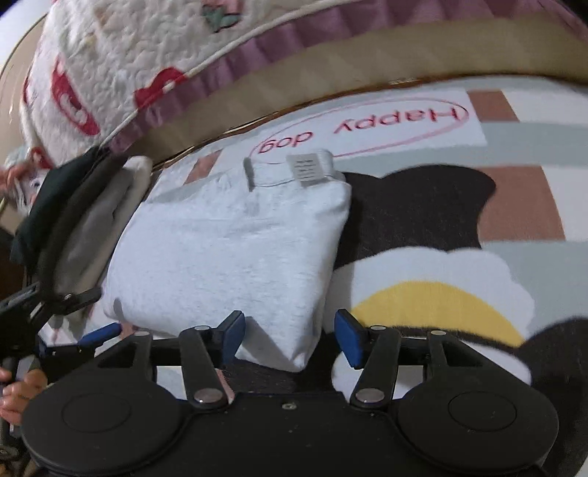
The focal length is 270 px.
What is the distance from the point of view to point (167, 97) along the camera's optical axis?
14.64 inches

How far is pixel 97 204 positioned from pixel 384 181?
0.486 metres

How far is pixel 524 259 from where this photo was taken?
12.3cm

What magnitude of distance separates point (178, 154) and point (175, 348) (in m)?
0.557

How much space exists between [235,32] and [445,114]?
0.278m

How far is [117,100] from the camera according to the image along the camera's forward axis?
1.348ft

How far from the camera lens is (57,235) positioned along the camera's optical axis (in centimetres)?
34.8

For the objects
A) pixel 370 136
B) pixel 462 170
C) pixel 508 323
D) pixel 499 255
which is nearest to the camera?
pixel 508 323

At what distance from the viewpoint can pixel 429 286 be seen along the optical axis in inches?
6.01

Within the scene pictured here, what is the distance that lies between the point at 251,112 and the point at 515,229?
0.402 m

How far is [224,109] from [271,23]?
0.188m

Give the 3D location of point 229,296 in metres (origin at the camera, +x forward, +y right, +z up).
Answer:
(0.167, -0.037, -0.028)

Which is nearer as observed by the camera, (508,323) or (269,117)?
(508,323)

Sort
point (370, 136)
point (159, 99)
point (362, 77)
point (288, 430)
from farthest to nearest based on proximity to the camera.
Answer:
point (159, 99) > point (362, 77) > point (370, 136) > point (288, 430)

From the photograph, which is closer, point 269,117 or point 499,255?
point 499,255

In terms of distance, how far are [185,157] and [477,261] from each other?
20.56 inches

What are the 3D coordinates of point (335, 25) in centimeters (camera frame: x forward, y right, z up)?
(23.2, 5.3, 26.3)

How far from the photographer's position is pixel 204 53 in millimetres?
307

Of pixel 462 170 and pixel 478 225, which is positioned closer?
pixel 478 225

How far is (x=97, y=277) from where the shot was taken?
0.437m

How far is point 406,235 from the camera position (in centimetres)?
17.9

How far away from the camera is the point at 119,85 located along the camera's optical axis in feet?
1.241

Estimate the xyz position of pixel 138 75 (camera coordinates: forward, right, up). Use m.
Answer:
(0.331, -0.250, 0.294)
